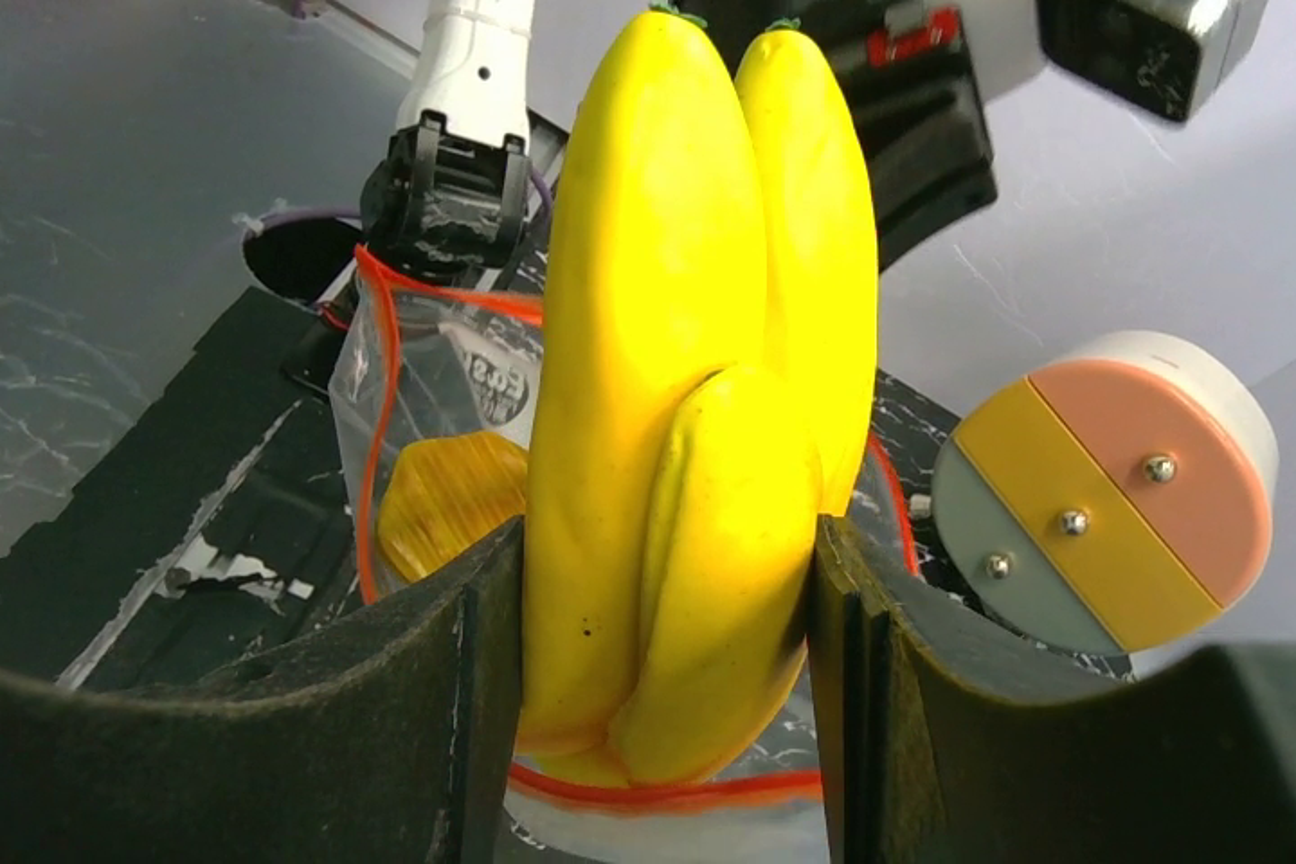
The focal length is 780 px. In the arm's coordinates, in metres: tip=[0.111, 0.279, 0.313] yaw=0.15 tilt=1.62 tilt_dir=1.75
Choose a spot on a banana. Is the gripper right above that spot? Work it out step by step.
Banana: pixel (819, 211)
Going straight down, the gripper lands at: (674, 529)
Error right in the image ≈ -0.007 m (measured in the arm's xy plane; from this camera angle, the point appears right of the landing spot)
Error up in the image ≈ 0.024 m
Image right, in the arm's axes = (cos(yaw), sin(yaw)) = (cos(0.15), sin(0.15)) = (0.989, 0.149)
Image up, in the arm's axes = (-sin(yaw), cos(yaw)) = (-0.149, 0.989)
Move = error right × image right + error up × image up = -0.007 × (0.989, 0.149) + 0.024 × (-0.149, 0.989) = (-0.010, 0.023) m
Target = tip + move = (0.111, 0.279) + (-0.010, 0.023) = (0.101, 0.302) m
Length of the move = √((-0.010)² + 0.023²) = 0.025 m
Lined up (within 0.02 m)? 0.025 ≥ 0.02, so no
